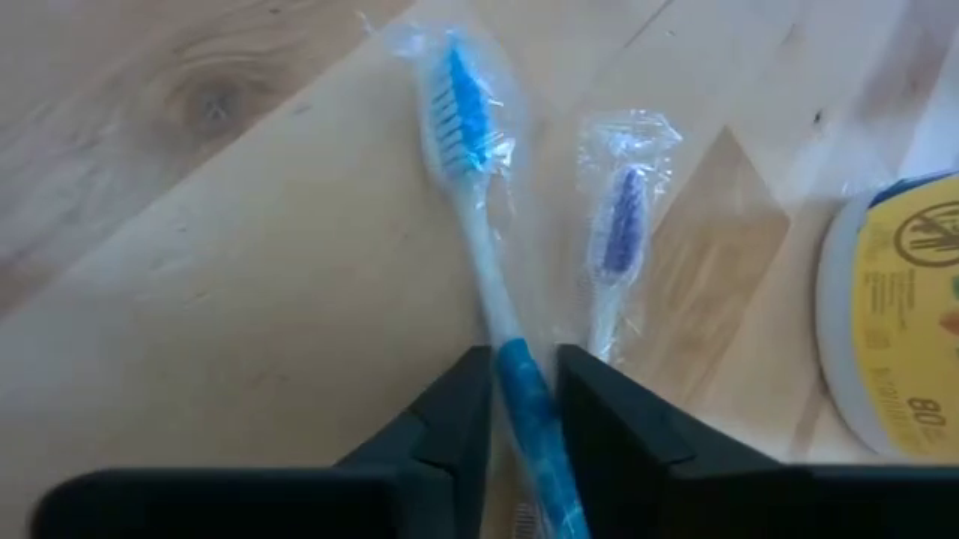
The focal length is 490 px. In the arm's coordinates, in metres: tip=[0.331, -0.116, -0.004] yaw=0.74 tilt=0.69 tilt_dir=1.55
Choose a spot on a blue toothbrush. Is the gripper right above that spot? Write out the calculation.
Blue toothbrush: pixel (483, 238)
Where the gripper would land: (524, 358)
Gap right in the image: about -0.010 m
Gap up in the image: about 0.027 m
Image right, in the arm's axes = (cos(yaw), sin(yaw)) = (cos(0.74), sin(0.74)) = (0.738, 0.674)
Image up, in the arm's axes = (-sin(yaw), cos(yaw)) = (-0.674, 0.738)
Move = gap right * image right + gap up * image up = -0.010 * (0.738, 0.674) + 0.027 * (-0.674, 0.738) = (-0.026, 0.013) m
Target = tip + move = (0.331, -0.116) + (-0.026, 0.013) = (0.305, -0.103) m
Length of the move = sqrt((-0.026)^2 + 0.013^2) = 0.029 m
Lined up (within 0.02 m)? 0.029 >= 0.02, so no
